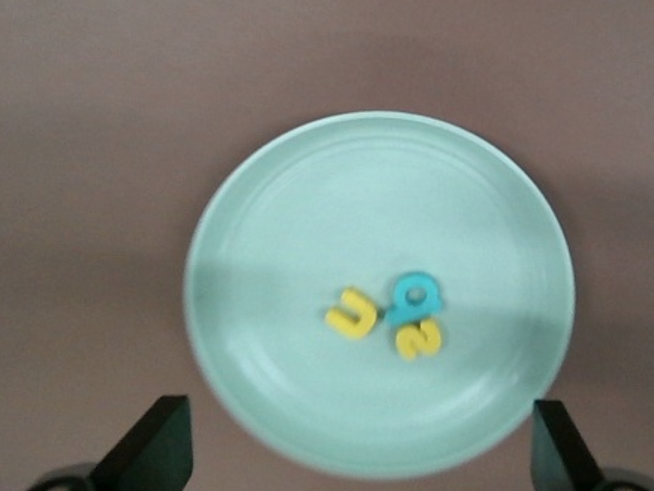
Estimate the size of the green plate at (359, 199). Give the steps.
Physical size ≈ 20.0 cm
Edge pixels: (184, 295), (573, 295)
Size in the image = 573 − 184 = 389 px
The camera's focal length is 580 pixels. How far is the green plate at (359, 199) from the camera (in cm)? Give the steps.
Distance = focal length × physical size ÷ size in the image = 580 × 20.0 ÷ 389 = 29.8 cm
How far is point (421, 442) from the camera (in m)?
0.328
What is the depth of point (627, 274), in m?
0.320
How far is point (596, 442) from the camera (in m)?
0.341
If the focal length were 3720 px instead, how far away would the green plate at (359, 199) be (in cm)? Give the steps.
Distance = focal length × physical size ÷ size in the image = 3720 × 20.0 ÷ 389 = 191.3 cm
